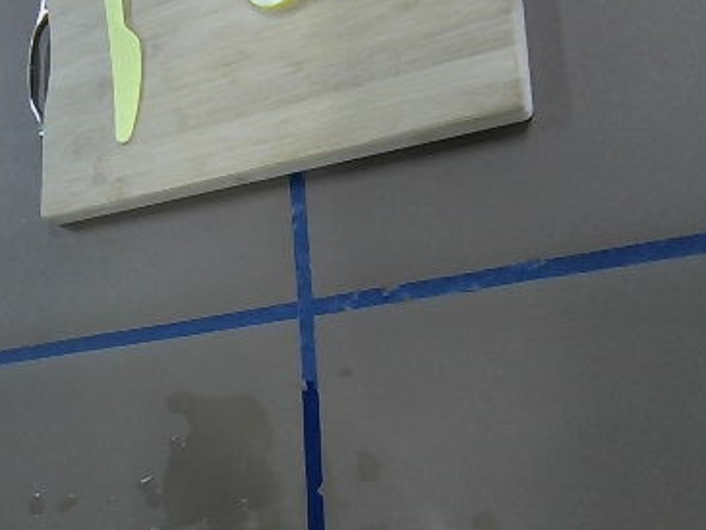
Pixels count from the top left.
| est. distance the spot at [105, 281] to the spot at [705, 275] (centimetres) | 36 |
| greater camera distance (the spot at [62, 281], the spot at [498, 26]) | spot at [62, 281] |
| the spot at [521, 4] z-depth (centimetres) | 49 |
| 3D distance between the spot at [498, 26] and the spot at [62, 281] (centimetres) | 33 |
